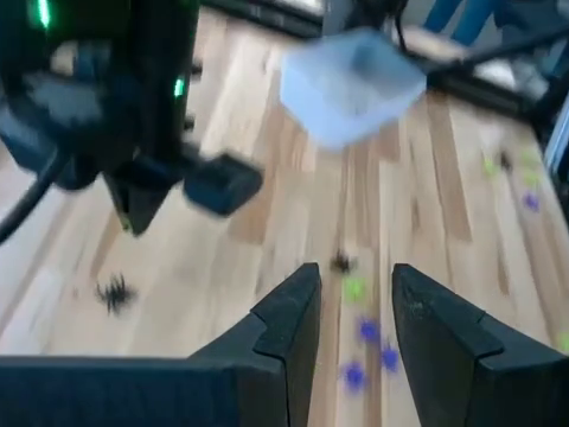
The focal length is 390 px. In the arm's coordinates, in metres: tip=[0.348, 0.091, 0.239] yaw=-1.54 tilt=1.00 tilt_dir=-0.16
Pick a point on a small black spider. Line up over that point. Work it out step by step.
Small black spider: at (115, 295)
Where the gripper would land: (246, 418)
Gap right in the image ≈ -0.122 m
Gap up in the image ≈ 0.087 m
Image right, in the arm's axes = (cos(yaw), sin(yaw)) = (cos(-1.54), sin(-1.54)) = (0.031, -1.000)
Image up, in the arm's axes = (-sin(yaw), cos(yaw)) = (1.000, 0.031)
Move = gap right × image right + gap up × image up = -0.122 × (0.031, -1.000) + 0.087 × (1.000, 0.031) = (0.083, 0.125) m
New position = tip + move = (0.348, 0.091) + (0.083, 0.125) = (0.431, 0.216) m
Length of the move = √(0.083² + 0.125²) = 0.150 m
Lined up before moving (within 0.02 m)? 0.150 ≥ 0.02, so no
